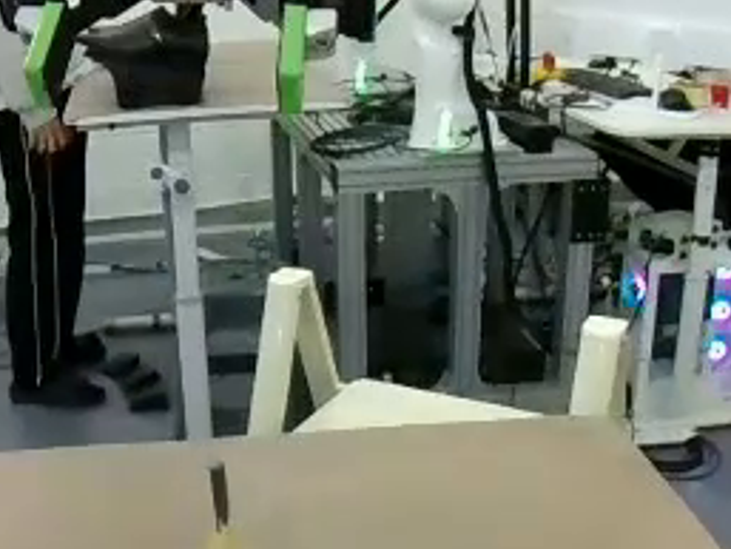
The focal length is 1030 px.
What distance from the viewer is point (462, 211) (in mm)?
2411

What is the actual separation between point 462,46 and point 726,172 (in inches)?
39.91

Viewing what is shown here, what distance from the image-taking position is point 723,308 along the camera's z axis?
8.980 feet

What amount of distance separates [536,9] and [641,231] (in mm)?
658

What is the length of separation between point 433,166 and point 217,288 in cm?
128.7

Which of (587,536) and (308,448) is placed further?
(308,448)

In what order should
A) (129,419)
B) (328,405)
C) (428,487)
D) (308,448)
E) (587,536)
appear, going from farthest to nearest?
(129,419) > (328,405) > (308,448) > (428,487) > (587,536)

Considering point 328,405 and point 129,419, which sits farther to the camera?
point 129,419

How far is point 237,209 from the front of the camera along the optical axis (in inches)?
154.67

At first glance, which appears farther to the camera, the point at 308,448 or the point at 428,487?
the point at 308,448

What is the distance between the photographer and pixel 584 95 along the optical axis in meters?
2.623

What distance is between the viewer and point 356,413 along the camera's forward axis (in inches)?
49.01

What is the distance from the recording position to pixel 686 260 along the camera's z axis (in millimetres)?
2661

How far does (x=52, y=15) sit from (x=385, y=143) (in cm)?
209.8

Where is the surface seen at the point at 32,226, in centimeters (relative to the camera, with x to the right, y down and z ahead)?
(-85.7, -13.4, 257.9)

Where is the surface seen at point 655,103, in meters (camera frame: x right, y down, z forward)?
(0.736, -0.435, 2.530)

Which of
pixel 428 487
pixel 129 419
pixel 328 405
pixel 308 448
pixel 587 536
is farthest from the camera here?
pixel 129 419

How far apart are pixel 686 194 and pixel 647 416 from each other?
66.6 centimetres

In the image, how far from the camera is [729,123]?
2.310 metres

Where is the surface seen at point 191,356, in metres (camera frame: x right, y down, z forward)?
(-0.393, 0.186, 2.317)

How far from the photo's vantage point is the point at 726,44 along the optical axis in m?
2.413

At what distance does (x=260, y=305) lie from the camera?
3273 millimetres

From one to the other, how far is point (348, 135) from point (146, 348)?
980 mm
